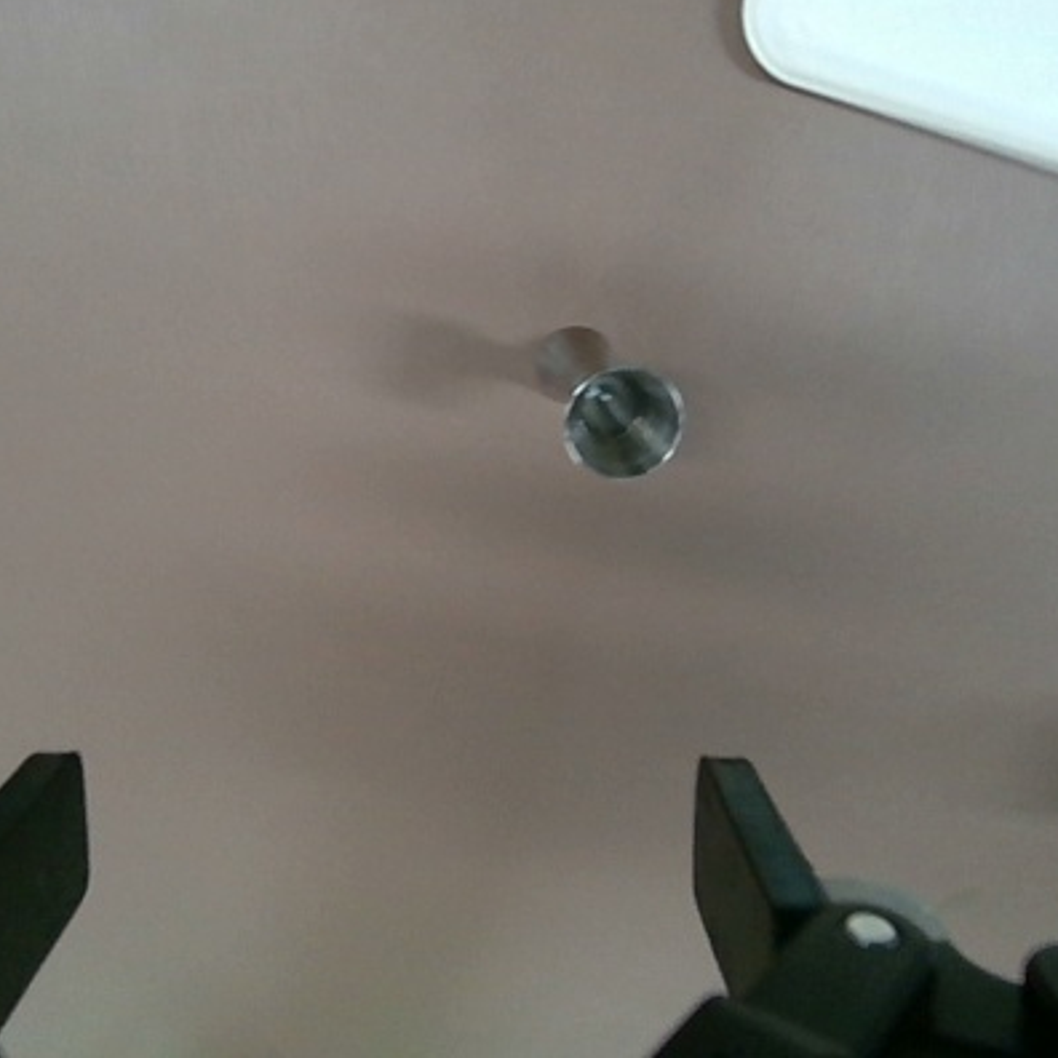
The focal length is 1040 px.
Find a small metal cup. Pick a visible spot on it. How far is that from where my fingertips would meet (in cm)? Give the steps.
Where the fingertips would meet: pixel (389, 820), depth ≈ 16.4 cm
Small metal cup: pixel (621, 410), depth ≈ 41.9 cm
Ahead = object depth - fingertip depth = 41.9 - 16.4 = 25.5 cm
Right of the fingertips ≈ 7.8 cm
Down from the fingertips ≈ -7.0 cm
Straight-line distance = sqrt(ahead^2 + right^2 + down^2) = sqrt(25.5^2 + 7.8^2 + (-7.0)^2) = 27.6 cm
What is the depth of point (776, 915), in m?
0.114
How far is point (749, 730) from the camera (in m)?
0.591
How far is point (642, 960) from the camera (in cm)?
62.9
